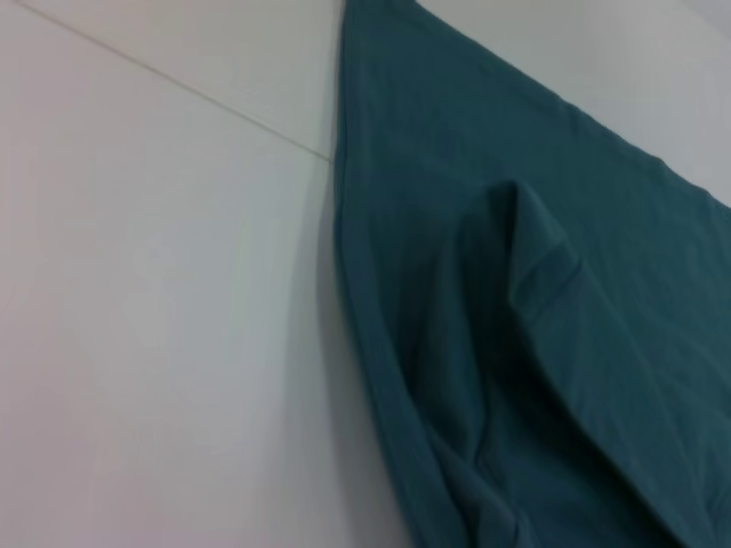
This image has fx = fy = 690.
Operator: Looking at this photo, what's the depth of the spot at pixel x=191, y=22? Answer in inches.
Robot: Around 13in.
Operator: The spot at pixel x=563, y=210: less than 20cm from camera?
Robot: No.
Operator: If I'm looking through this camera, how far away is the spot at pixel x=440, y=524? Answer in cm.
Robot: Around 24cm.
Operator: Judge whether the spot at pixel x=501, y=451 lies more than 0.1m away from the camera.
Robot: Yes.
